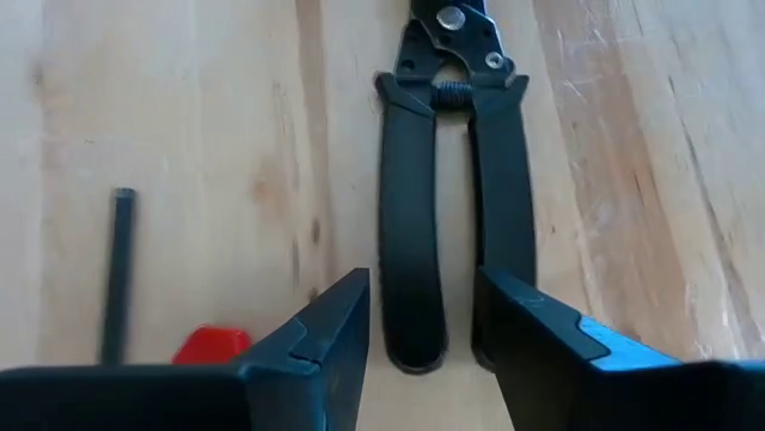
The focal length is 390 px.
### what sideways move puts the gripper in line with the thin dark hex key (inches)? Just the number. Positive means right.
-3.8

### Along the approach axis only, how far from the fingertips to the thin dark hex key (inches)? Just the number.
0.5

